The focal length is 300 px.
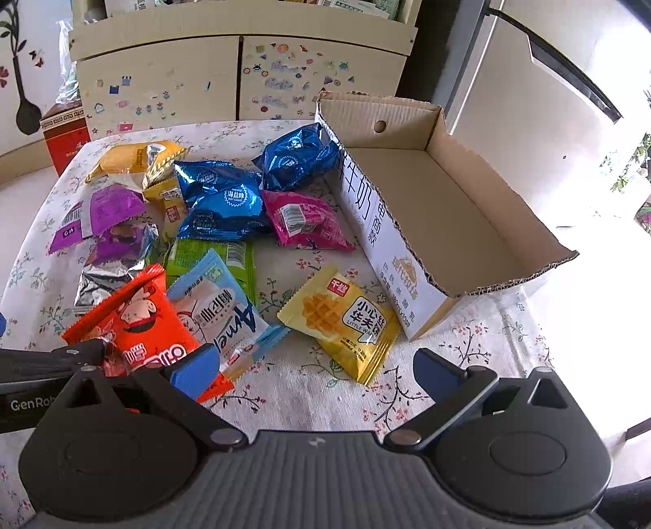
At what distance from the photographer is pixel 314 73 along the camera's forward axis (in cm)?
39.3

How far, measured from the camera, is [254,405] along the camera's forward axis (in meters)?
0.19

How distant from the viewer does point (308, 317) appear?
0.708 feet

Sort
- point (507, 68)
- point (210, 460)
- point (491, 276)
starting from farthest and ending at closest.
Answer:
point (507, 68) → point (491, 276) → point (210, 460)

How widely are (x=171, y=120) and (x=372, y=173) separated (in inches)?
12.92

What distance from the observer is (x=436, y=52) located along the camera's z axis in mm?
410

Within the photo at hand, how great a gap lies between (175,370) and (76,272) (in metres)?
0.22

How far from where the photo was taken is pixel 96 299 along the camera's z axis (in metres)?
0.19

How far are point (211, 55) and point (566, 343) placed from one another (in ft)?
1.96

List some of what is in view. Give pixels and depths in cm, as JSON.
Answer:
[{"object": "empty cardboard box", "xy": [448, 183], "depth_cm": 37.5}, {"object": "yellow waffle packet", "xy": [346, 322], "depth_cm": 22.0}]

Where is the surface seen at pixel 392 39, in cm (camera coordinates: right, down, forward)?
(12.1, -37.6, 35.7)

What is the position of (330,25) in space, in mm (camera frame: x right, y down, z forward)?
(22, -370, 329)

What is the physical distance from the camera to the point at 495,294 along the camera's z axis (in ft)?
0.60

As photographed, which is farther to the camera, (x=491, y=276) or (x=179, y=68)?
(x=179, y=68)

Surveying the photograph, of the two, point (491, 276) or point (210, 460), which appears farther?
point (491, 276)

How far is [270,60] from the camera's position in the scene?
361 millimetres

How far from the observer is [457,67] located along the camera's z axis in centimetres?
37.9

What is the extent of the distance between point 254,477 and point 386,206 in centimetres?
21.1
